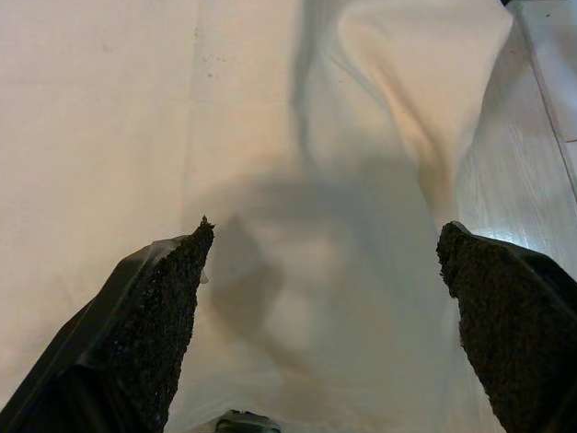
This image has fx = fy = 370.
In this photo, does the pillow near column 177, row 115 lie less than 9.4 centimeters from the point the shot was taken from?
No
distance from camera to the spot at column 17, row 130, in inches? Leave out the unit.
4.7
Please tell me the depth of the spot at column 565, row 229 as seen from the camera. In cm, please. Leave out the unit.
67.6
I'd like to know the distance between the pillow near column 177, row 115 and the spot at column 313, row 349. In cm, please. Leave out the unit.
9.0
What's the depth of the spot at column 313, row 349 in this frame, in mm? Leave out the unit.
119
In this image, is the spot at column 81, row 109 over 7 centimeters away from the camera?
Yes
